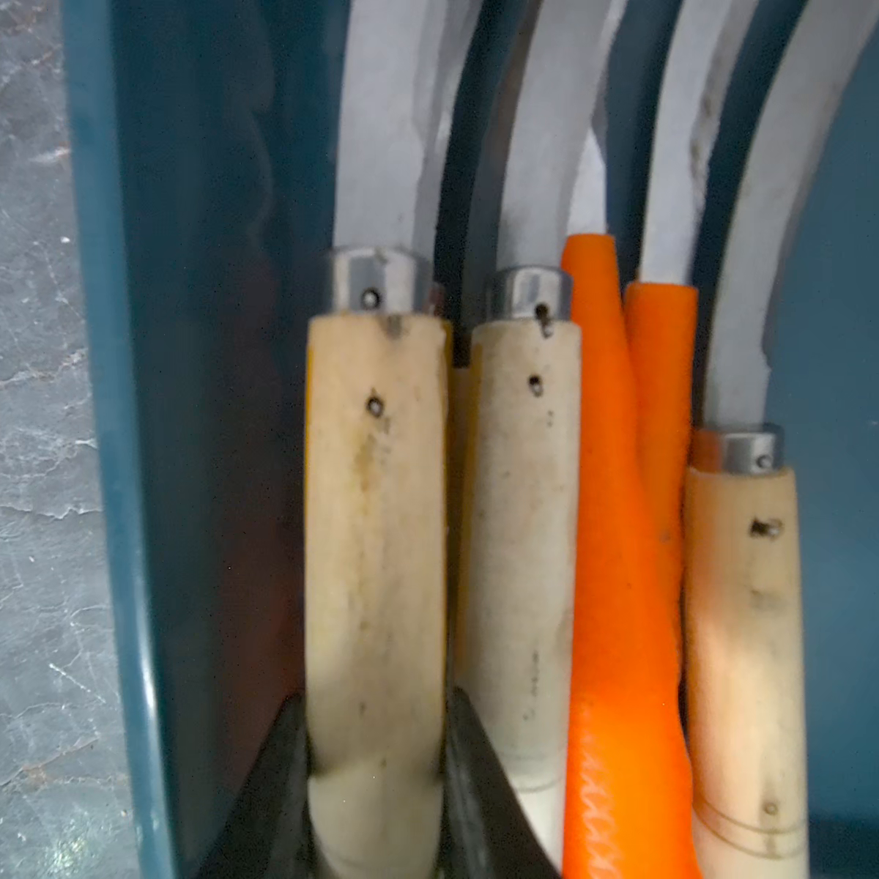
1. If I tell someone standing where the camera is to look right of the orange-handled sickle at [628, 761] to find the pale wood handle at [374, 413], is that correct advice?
No.
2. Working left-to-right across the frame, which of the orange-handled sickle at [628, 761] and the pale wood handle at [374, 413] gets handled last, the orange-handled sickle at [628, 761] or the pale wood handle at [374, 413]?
The orange-handled sickle.
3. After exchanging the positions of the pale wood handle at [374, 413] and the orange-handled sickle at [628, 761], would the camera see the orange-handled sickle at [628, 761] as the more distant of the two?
No.
